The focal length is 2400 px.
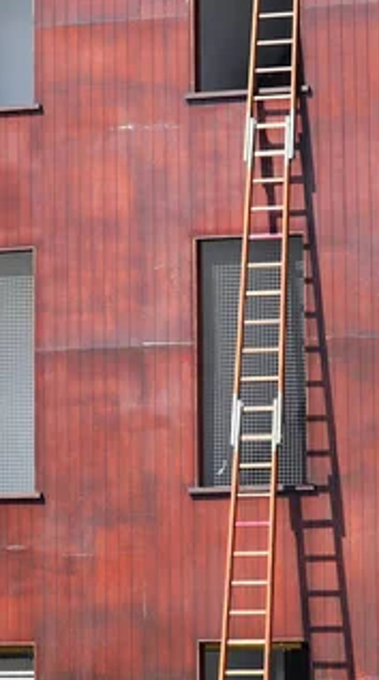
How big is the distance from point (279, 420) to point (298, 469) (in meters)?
0.61

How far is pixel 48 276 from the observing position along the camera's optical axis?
77.9 feet

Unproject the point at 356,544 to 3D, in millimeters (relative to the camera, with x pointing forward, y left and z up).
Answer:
(22688, -1583, -1937)

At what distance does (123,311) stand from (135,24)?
9.40 ft

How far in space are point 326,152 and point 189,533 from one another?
3.92 metres

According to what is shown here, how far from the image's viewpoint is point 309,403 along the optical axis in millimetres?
23013

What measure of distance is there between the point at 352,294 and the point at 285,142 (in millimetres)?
1592

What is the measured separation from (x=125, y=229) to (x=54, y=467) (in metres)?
2.43

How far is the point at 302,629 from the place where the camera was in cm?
2265

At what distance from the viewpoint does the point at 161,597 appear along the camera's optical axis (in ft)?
75.5

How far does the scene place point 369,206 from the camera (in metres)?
23.1

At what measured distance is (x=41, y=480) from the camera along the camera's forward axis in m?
23.4

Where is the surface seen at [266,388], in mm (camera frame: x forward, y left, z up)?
(23191, -745, -465)

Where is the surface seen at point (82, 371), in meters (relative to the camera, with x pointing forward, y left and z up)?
(23.52, 1.05, -0.30)

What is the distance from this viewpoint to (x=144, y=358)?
76.8ft

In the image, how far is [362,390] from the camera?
75.2ft

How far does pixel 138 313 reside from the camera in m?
23.5

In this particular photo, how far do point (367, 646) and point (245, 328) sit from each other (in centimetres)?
330
